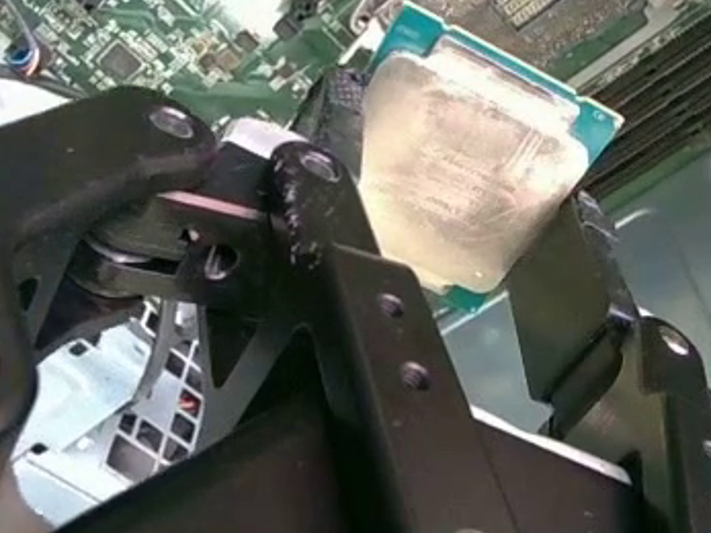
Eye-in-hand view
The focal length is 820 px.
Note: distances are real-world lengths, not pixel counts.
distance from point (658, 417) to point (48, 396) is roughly 22 centimeters
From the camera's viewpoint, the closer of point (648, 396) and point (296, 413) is point (296, 413).
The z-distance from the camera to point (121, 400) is 27 centimeters.
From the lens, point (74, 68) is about 29 centimeters away.
